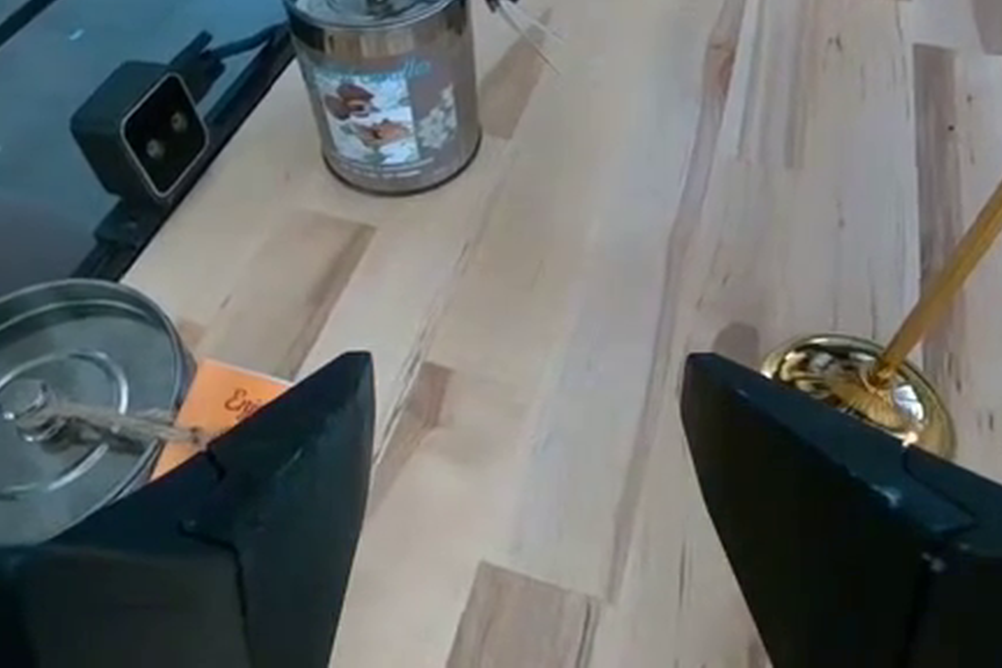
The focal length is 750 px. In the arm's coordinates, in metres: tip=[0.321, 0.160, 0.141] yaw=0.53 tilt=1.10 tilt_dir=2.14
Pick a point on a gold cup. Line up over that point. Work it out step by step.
Gold cup: pixel (857, 374)
Where the gripper would land: (550, 658)
Gap right in the picture: about 0.113 m
Gap up in the picture: about 0.083 m
Picture right, in the arm's axes = (cos(yaw), sin(yaw)) = (cos(0.53), sin(0.53)) = (0.863, 0.506)
Picture up, in the arm's axes = (-sin(yaw), cos(yaw)) = (-0.506, 0.863)
Move = gap right * picture right + gap up * picture up = 0.113 * (0.863, 0.506) + 0.083 * (-0.506, 0.863) = (0.056, 0.129) m
Goal = tip + move = (0.321, 0.160) + (0.056, 0.129) = (0.377, 0.289) m
Length of the move = sqrt(0.056^2 + 0.129^2) = 0.141 m
Lined up to begin with (within 0.02 m)? 0.141 >= 0.02, so no
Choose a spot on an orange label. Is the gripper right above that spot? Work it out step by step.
Orange label: pixel (233, 390)
Where the gripper would land: (550, 658)
Gap right in the picture: about -0.072 m
Gap up in the picture: about 0.037 m
Picture right, in the arm's axes = (cos(yaw), sin(yaw)) = (cos(0.53), sin(0.53)) = (0.863, 0.506)
Picture up, in the arm's axes = (-sin(yaw), cos(yaw)) = (-0.506, 0.863)
Move = gap right * picture right + gap up * picture up = -0.072 * (0.863, 0.506) + 0.037 * (-0.506, 0.863) = (-0.081, -0.005) m
Goal = tip + move = (0.321, 0.160) + (-0.081, -0.005) = (0.240, 0.155) m
Length of the move = sqrt((-0.081)^2 + (-0.005)^2) = 0.081 m
Lined up (within 0.02 m)? 0.081 >= 0.02, so no
